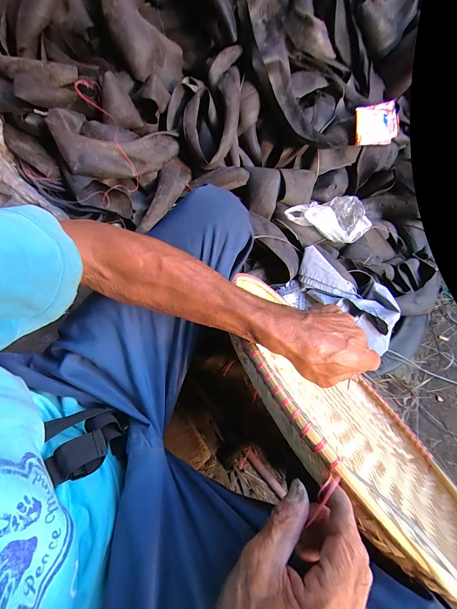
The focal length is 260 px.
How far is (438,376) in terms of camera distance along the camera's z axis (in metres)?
0.732

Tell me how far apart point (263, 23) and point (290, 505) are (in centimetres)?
108.9

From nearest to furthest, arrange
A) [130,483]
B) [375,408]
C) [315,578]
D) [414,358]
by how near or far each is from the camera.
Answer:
[315,578] < [130,483] < [375,408] < [414,358]

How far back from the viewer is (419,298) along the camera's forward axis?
0.739m

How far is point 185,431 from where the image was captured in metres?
0.565

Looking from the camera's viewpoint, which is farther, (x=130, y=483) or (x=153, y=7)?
(x=153, y=7)

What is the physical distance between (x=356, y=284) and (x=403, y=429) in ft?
1.237

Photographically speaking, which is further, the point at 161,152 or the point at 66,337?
the point at 161,152

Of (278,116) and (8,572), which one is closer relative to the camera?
(8,572)

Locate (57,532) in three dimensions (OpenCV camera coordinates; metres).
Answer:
(-0.153, 0.205, 0.234)

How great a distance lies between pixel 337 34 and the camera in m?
0.732

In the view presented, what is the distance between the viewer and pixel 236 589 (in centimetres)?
18.7

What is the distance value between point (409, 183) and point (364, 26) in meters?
0.451

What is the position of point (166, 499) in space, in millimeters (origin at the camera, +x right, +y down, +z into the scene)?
(-71, 224, 299)

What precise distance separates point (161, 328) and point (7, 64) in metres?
0.817

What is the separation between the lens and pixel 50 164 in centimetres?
62.7

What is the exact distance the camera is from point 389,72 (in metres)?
0.748

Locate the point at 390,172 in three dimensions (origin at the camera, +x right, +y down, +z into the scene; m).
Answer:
(0.477, -0.388, 0.766)

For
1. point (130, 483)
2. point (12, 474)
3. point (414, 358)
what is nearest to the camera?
point (12, 474)

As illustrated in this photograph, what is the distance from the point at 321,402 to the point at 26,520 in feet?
1.471

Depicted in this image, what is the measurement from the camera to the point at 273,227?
0.756 metres

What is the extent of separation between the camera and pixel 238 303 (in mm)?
277

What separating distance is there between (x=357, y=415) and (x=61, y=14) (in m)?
1.191
